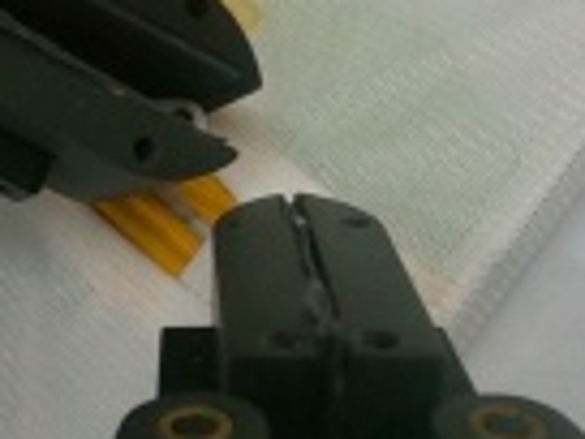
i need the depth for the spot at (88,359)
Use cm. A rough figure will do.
12cm
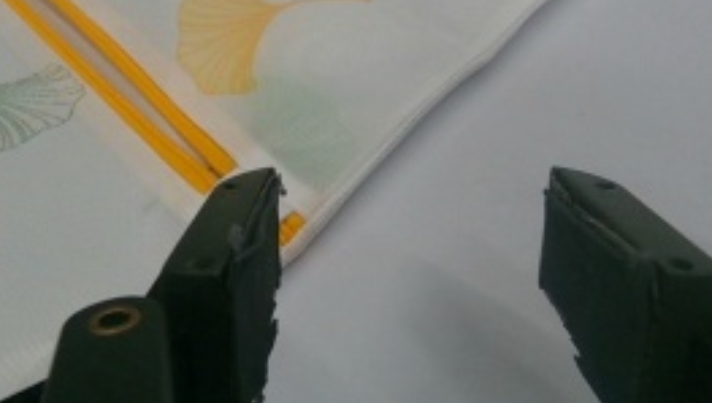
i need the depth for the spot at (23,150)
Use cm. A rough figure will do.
18cm
